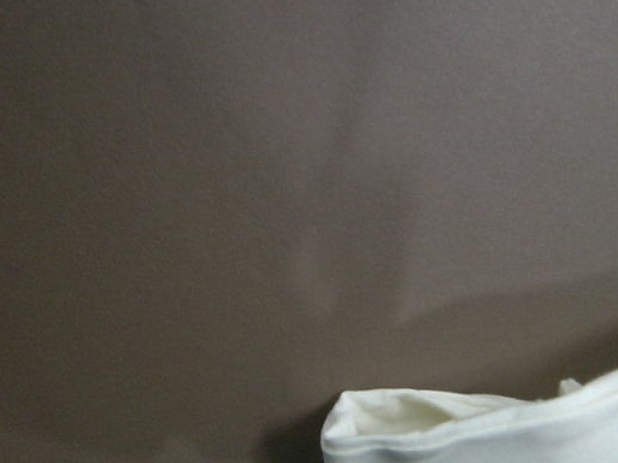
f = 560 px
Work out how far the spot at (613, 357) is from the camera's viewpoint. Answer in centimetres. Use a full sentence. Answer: Measured from the camera, the spot at (613, 357) is 17 cm away.
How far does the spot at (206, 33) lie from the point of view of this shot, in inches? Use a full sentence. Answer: In this image, the depth of the spot at (206, 33) is roughly 5 in.
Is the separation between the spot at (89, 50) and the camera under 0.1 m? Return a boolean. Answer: False
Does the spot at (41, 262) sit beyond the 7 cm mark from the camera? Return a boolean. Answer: True
